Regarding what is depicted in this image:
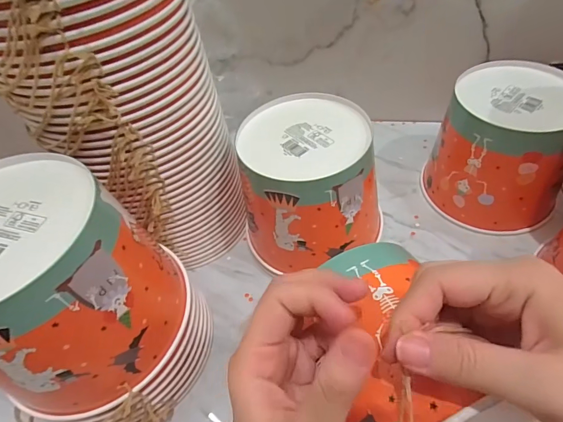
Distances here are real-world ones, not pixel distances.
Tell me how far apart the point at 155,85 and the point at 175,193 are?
0.102 metres

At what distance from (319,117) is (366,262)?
6.86 inches

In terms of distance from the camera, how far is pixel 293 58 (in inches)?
21.18

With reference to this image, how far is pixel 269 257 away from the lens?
423mm

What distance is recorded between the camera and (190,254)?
0.429 meters

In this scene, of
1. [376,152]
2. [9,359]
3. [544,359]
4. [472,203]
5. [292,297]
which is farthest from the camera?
[376,152]

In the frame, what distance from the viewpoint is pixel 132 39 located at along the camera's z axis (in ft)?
0.945

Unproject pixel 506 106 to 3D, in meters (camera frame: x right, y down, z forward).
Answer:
(0.235, -0.109, 0.381)

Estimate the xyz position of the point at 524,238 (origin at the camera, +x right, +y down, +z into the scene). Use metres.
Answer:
(0.278, 0.032, 0.417)

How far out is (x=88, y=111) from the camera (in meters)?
0.286

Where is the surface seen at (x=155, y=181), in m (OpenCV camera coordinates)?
(-0.111, -0.026, 0.349)

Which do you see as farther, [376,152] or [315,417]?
[376,152]

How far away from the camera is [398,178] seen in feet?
1.657

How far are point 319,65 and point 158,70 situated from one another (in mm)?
294

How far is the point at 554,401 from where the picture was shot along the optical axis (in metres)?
0.142

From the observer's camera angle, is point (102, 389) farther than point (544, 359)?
Yes

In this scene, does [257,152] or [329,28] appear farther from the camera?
[329,28]

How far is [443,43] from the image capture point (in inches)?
19.15

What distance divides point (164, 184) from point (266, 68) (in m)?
0.289

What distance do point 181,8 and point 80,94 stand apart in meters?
0.110

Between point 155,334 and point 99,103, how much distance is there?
17.8 cm

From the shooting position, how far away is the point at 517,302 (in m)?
0.165

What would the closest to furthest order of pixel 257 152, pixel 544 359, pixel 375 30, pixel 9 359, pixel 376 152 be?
1. pixel 544 359
2. pixel 9 359
3. pixel 257 152
4. pixel 375 30
5. pixel 376 152
